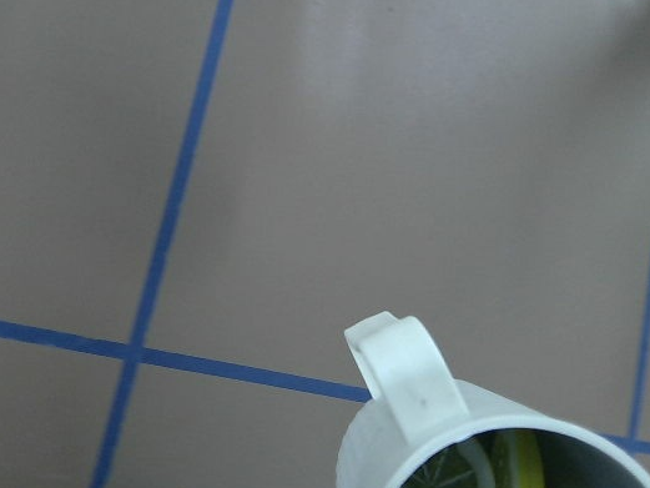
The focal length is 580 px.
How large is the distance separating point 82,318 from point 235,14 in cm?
22.4

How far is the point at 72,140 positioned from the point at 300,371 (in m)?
0.207

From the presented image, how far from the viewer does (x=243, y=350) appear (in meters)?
0.378

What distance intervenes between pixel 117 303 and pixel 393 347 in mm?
250

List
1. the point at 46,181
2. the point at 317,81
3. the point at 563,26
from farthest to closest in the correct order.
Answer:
1. the point at 563,26
2. the point at 317,81
3. the point at 46,181

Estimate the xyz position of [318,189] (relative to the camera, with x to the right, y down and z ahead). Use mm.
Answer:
(-4, -38, 401)

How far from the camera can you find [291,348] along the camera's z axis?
0.386 meters

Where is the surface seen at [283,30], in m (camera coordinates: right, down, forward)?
(-0.029, -0.148, 0.404)

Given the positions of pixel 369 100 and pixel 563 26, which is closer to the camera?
pixel 369 100

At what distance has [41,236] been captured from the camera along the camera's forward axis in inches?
13.83

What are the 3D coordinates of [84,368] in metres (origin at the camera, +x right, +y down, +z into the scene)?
(-0.147, 0.076, 0.351)

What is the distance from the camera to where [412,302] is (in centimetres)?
41.2

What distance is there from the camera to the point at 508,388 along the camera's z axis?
0.426m

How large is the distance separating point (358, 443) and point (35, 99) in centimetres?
30.1

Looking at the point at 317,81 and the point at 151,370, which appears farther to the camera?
the point at 317,81

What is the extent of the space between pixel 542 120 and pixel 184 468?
361 millimetres

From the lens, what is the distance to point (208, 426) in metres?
0.368

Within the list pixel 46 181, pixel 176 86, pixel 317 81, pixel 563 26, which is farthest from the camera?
pixel 563 26

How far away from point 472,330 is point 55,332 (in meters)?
0.280

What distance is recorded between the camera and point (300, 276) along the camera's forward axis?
0.392 m

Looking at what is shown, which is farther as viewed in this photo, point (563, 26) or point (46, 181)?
point (563, 26)

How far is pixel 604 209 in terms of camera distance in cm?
46.2

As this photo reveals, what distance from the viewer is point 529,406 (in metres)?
0.430
